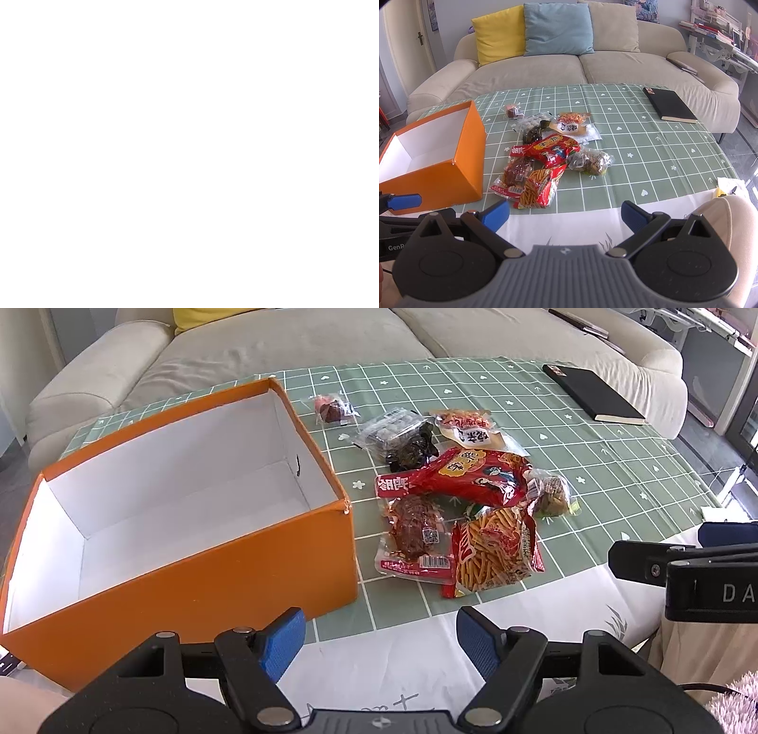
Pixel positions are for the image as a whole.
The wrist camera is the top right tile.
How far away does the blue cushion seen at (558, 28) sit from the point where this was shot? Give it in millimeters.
About 877 mm.
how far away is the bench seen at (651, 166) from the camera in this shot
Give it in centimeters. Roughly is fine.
The depth is 35 cm.
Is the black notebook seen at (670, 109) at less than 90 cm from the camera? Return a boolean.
true
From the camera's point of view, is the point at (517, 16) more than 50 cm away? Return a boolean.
true
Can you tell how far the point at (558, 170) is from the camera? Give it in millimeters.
That's 289 mm.
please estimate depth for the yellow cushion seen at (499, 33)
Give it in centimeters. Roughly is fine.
91 cm, roughly.
